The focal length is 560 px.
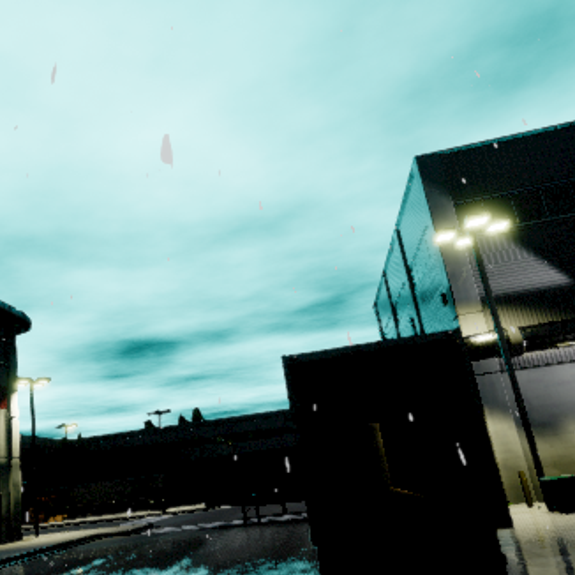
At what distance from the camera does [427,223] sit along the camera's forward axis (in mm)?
27168

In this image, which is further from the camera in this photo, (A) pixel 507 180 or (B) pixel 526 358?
(A) pixel 507 180

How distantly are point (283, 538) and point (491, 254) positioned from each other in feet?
47.6

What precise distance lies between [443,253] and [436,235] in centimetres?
373

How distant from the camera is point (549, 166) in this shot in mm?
26971

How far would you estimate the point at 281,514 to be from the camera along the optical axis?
34863 mm

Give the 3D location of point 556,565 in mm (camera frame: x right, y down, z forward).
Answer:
(4408, 4766, 10422)

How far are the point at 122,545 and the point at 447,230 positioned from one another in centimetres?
1923

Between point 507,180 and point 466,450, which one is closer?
point 466,450

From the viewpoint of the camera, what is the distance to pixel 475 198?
26.7 meters

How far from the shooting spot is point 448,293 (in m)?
25.7

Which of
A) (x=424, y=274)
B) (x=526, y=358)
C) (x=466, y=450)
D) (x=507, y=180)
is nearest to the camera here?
(x=466, y=450)

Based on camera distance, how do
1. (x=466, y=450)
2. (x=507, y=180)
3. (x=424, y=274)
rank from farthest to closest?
(x=424, y=274) > (x=507, y=180) > (x=466, y=450)

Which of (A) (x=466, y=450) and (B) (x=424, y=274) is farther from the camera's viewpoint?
(B) (x=424, y=274)

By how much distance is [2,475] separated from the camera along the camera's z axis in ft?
101

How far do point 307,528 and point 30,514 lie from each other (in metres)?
44.6

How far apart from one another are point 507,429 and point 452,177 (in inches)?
433

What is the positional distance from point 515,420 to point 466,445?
15.2 metres

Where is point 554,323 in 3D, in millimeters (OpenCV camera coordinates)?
(9616, 1473, 23461)

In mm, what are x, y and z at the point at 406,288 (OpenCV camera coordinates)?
(6797, 202, 36623)

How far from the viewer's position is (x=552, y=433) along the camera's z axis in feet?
77.4

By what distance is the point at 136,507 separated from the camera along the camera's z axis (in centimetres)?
6589

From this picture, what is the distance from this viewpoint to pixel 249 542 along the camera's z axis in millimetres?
20846
